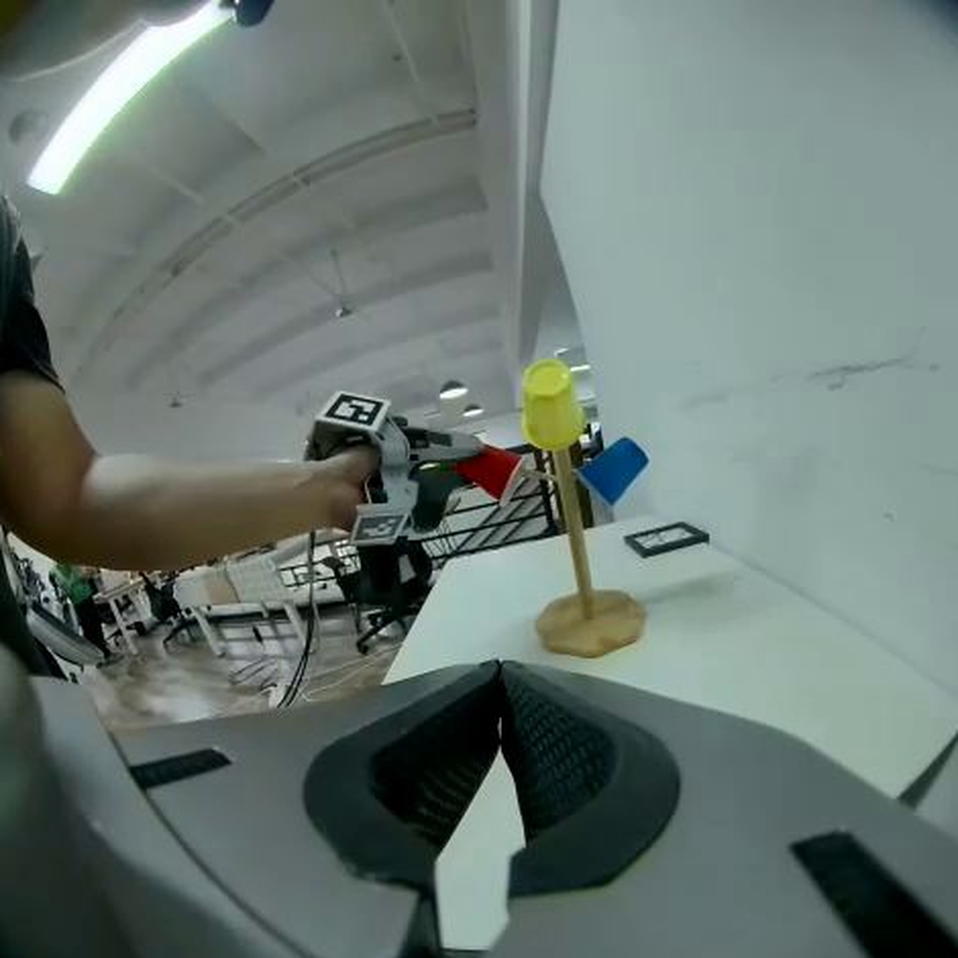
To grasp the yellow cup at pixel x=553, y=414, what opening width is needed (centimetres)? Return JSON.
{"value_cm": 5.3}
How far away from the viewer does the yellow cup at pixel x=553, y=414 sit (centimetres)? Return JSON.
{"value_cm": 29.3}
